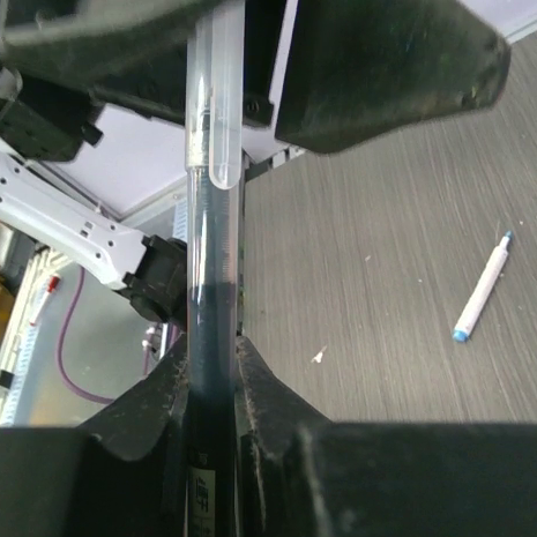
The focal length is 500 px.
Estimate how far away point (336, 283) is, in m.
0.56
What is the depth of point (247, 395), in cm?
9.7
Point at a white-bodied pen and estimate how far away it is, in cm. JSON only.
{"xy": [498, 259], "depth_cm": 44.5}
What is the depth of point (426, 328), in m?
0.46
